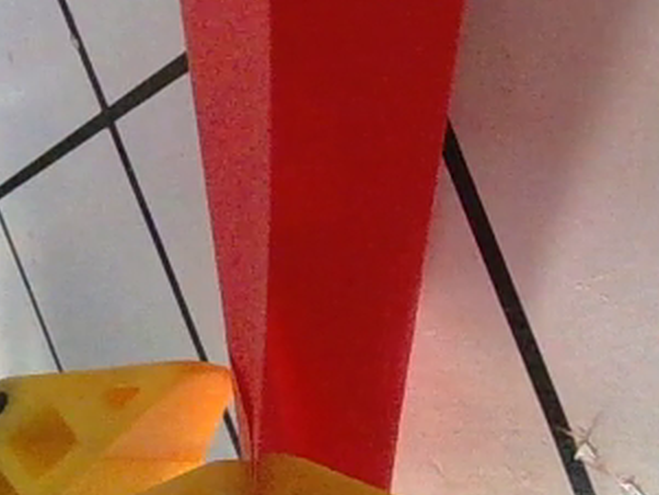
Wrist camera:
camera range to the surface at (620,248) = 122 millimetres
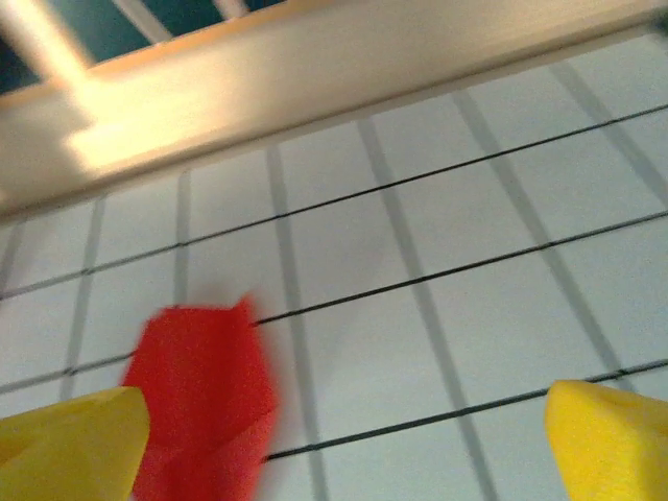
camera range to the surface at (399,95) = 439 millimetres
